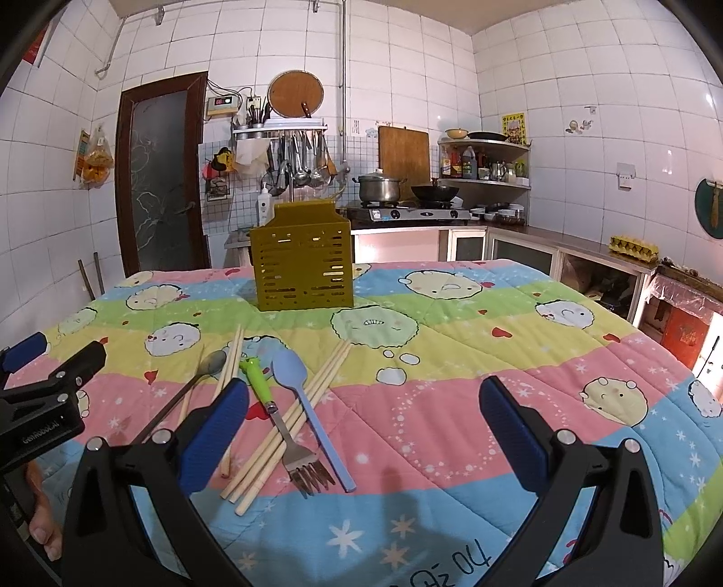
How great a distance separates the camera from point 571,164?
1371 mm

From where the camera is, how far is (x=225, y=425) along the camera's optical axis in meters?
0.080

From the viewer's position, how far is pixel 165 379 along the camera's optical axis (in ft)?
0.786

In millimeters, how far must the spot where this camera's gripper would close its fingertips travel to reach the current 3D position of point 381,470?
86

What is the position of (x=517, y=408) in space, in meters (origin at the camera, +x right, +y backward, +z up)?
(0.051, -0.076, -0.037)

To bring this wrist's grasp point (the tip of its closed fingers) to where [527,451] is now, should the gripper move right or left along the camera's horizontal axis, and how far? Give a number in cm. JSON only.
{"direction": "right", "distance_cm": 4.8}

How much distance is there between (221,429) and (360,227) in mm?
1337

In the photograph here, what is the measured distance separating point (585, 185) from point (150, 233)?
289.6cm

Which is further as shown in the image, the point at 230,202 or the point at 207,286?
the point at 230,202

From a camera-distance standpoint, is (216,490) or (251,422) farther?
(251,422)

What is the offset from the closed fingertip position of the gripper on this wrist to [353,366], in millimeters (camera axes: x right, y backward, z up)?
(-10, -149, -35)

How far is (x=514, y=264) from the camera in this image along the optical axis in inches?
22.94

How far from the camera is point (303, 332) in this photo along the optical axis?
1.133 feet

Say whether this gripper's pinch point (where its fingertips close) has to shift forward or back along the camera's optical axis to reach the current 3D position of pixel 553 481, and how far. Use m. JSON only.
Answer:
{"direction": "back", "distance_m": 0.086}

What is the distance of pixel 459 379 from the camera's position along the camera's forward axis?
0.822 feet

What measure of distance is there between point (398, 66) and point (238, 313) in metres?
2.210

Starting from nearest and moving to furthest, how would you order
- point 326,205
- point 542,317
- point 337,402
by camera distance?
point 337,402 → point 542,317 → point 326,205

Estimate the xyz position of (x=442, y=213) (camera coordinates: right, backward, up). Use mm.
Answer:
(474, -1556, 494)

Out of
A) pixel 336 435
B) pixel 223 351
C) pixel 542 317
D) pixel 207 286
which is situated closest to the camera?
pixel 336 435

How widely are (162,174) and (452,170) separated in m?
2.084

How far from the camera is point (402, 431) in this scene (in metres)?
0.194

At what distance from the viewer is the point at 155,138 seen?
118.0cm

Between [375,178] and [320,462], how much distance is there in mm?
1513

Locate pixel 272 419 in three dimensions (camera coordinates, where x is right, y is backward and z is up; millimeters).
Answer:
(-73, -203, -100)

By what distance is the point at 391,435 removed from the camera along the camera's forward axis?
0.190 m

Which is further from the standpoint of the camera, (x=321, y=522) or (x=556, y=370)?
(x=556, y=370)

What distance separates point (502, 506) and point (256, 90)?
2.026m
